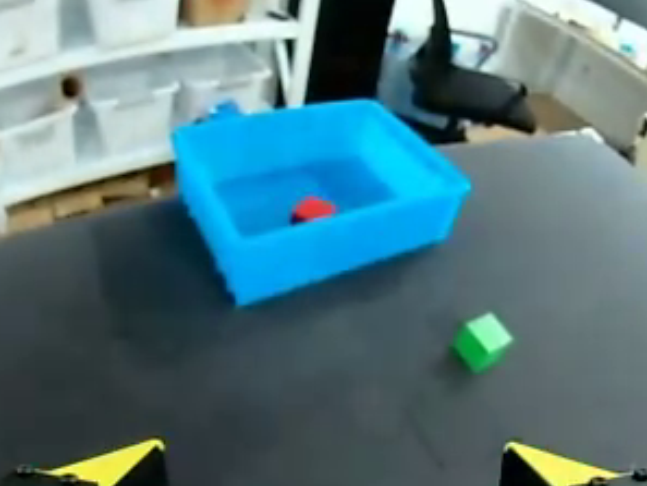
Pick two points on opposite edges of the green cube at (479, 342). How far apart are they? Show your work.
True size ≈ 4.5 cm
Edge pixels: (460, 362), (500, 322)
Apparent size = sqrt((500 - 460)^2 + (362 - 322)^2) = 57 px
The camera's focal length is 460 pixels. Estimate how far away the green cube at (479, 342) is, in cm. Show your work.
Depth = focal length * true size / apparent size = 460 * 4.5 / 57 = 36.3 cm
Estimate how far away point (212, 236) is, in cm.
35.0
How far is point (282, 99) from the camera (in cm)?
165.9
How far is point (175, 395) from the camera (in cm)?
29.3
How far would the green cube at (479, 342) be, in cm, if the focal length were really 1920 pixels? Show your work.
Depth = focal length * true size / apparent size = 1920 * 4.5 / 57 = 151.6 cm
